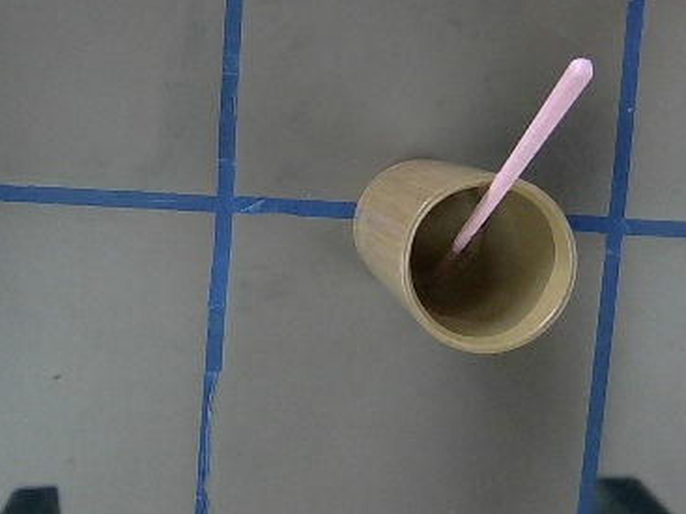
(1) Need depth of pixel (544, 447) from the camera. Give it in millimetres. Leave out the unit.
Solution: 566
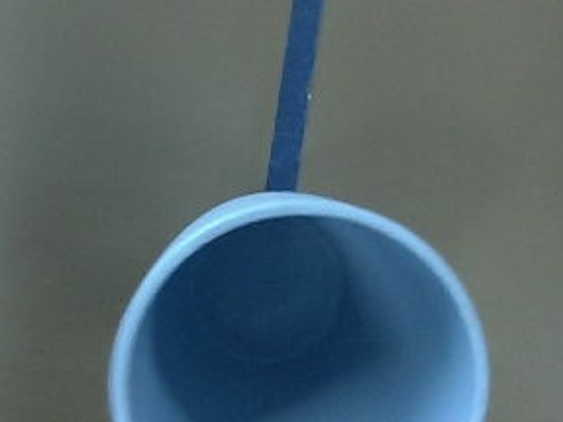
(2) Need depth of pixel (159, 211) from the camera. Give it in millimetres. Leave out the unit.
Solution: 290
